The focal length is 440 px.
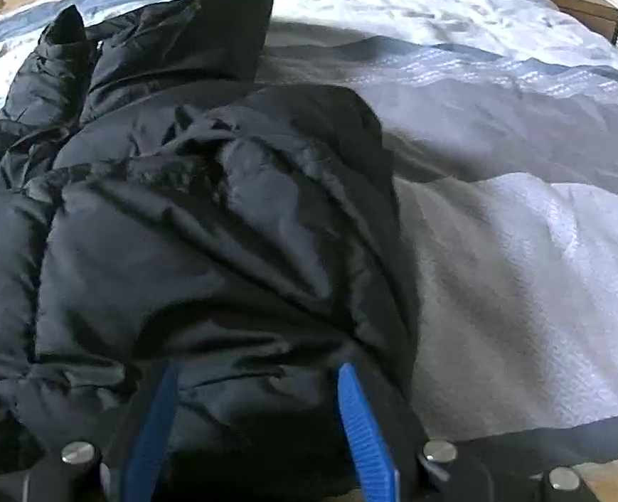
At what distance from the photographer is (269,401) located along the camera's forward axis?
13.1 cm

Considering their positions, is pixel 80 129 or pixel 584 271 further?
pixel 80 129

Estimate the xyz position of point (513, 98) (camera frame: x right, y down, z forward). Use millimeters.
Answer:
(207, -149, 382)

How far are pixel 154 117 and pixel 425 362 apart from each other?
22.8cm

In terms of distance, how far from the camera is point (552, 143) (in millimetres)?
335

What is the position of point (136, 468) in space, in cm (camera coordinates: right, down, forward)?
(-3.2, 4.3, 7.3)

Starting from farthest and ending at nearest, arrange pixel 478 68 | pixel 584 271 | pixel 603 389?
pixel 478 68
pixel 584 271
pixel 603 389

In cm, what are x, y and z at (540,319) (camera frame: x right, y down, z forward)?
(13.3, 3.8, 22.2)

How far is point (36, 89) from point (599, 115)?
580 millimetres

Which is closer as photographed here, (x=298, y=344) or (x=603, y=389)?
(x=298, y=344)

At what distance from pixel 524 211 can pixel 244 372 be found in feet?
0.75

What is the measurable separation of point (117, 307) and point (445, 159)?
0.858 ft

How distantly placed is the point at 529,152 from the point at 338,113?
18.5 cm

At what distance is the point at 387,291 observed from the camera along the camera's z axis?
167 millimetres

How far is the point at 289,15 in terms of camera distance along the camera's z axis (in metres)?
0.56

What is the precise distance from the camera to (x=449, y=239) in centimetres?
26.3

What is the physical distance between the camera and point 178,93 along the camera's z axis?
0.30 m

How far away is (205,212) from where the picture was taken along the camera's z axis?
17.0cm

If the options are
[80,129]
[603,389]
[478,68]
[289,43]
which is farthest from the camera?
[289,43]

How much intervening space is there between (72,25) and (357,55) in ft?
1.13

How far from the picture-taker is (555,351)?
0.683ft

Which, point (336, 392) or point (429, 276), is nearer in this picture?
point (336, 392)

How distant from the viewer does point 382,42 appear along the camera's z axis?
47.5 cm
